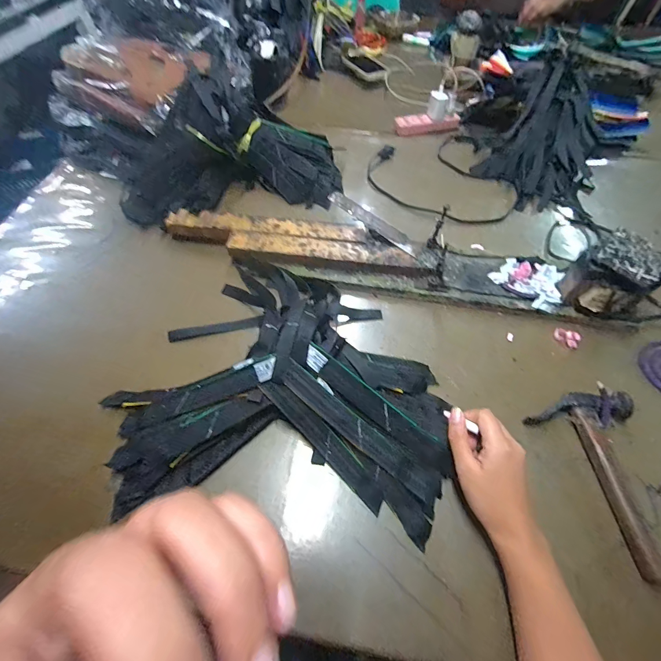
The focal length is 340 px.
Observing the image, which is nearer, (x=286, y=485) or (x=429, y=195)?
(x=286, y=485)

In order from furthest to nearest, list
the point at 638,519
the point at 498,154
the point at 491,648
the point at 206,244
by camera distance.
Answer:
the point at 498,154 > the point at 206,244 > the point at 638,519 > the point at 491,648

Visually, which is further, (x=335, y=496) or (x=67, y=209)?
(x=67, y=209)

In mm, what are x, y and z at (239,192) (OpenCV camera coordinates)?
(-171, -260, 639)

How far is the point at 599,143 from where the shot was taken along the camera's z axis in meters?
0.712

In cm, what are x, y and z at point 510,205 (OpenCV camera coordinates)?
(33.0, -23.0, 62.3)

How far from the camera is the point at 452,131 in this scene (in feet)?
2.578

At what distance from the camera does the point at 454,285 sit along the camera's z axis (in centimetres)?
51.2

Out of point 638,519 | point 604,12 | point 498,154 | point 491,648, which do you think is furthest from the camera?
point 604,12

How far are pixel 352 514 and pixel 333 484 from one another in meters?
0.035

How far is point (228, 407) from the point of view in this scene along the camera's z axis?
0.387 metres

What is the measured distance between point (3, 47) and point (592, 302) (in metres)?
2.047

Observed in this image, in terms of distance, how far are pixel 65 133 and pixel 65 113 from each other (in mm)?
38

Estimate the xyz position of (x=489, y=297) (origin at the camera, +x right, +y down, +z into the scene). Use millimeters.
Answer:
(235, -49, 500)

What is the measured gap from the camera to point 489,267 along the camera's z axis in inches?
20.65

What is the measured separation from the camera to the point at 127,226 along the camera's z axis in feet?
1.956

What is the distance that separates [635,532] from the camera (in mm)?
342

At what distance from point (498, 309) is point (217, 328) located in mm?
409

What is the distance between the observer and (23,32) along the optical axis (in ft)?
4.204

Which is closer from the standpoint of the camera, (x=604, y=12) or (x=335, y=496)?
(x=335, y=496)

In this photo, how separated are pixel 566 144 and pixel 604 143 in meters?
0.136

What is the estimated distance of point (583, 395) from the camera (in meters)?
0.408

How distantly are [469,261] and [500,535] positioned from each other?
0.375 meters
